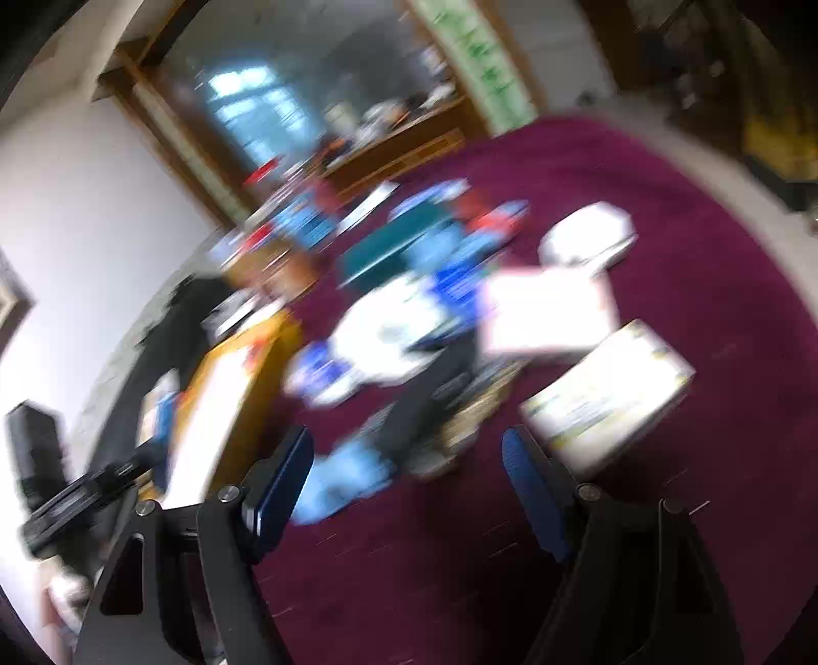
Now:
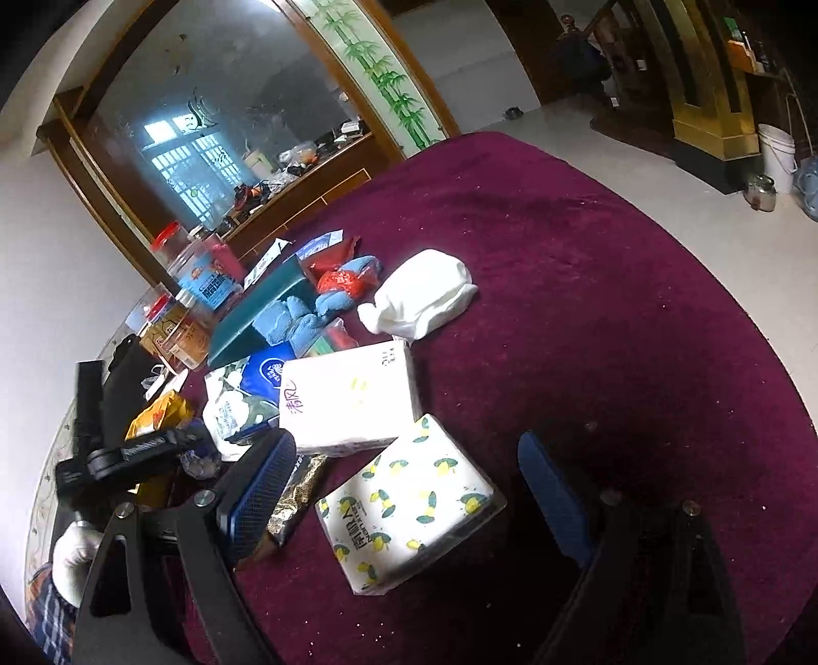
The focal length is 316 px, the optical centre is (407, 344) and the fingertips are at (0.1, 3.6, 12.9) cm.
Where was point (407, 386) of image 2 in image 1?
[602, 304]
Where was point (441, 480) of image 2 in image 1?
[658, 364]
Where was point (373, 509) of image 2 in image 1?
[593, 398]
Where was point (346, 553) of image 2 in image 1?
[566, 440]
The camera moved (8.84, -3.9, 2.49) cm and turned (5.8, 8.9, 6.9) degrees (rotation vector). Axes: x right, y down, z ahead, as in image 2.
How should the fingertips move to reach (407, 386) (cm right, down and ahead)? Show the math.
Match in image 1: (602, 304)
Lens distortion: too large to triangulate
Depth ~ 15.8 cm
Right of the camera = (x - centre x) * depth / focal length = (407 - 407) * 15.8 / 316 = 0.0 cm
Down from the camera = (y - centre y) * depth / focal length = (386 - 344) * 15.8 / 316 = 2.1 cm
From the fingertips = (right, down, depth) - fingertips = (0.0, 2.1, 15.8) - (0.1, 3.6, 12.9) = (-0.1, -1.5, 2.9) cm
Between the fingers? no
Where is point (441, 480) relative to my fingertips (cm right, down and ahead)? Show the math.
Match in image 1: (658, 364)
Lens distortion: too large to triangulate
Depth ~ 11.4 cm
Right of the camera ~ 1.3 cm
Down from the camera ~ 5.3 cm
From the fingertips = (right, down, depth) - fingertips = (1.3, 5.3, 11.4) - (0.1, 3.6, 12.9) = (1.2, 1.7, -1.5) cm
Between the fingers? maybe
